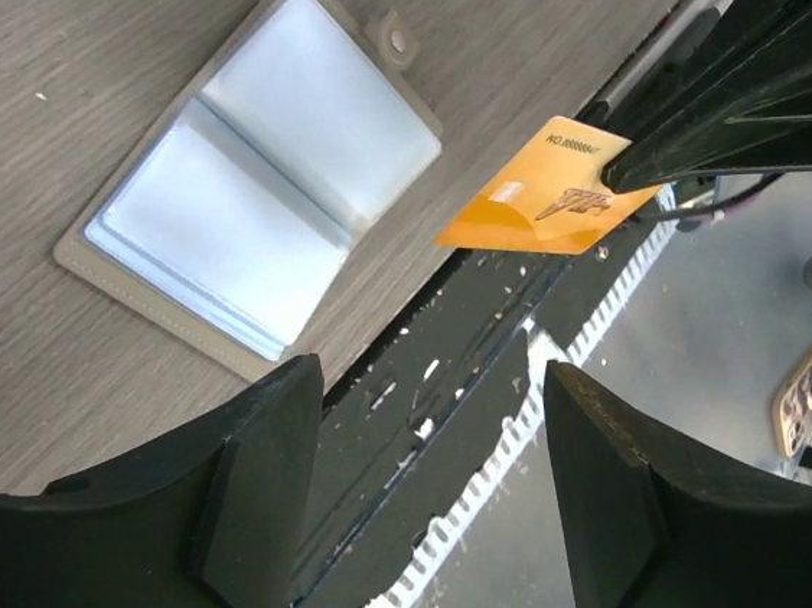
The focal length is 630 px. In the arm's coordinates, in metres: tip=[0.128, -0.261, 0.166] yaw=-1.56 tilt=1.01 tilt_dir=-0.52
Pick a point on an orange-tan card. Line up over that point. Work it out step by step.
Orange-tan card: pixel (545, 208)
Spot straight below the gripper: (214, 317)
Offset right in the picture ~ 0.056 m
Offset up in the picture ~ 0.040 m
Picture right, in the arm's axes = (cos(yaw), sin(yaw)) = (cos(-1.56), sin(-1.56)) = (0.011, -1.000)
Picture up, in the arm's axes = (-sin(yaw), cos(yaw)) = (1.000, 0.011)
Move = offset right * picture right + offset up * picture up = 0.056 * (0.011, -1.000) + 0.040 * (1.000, 0.011) = (0.041, -0.056) m
Goal = tip + move = (0.128, -0.261) + (0.041, -0.056) = (0.169, -0.317) m
Length of the move = sqrt(0.041**2 + (-0.056)**2) = 0.069 m
Lined up already (within 0.02 m)? 0.069 >= 0.02, so no
